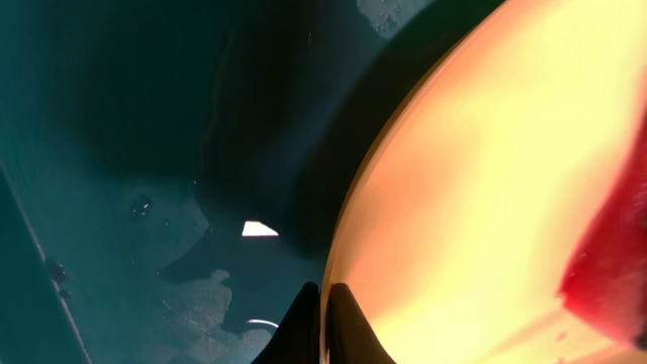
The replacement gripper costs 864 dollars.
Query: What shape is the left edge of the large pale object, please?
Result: Its left edge is a smooth, rounded curve.
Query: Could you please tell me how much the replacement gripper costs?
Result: The replacement gripper costs 864 dollars.
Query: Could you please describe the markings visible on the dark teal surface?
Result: Wet-looking patches and spots
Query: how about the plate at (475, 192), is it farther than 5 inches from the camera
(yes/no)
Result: no
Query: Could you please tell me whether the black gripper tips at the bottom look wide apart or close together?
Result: Close together
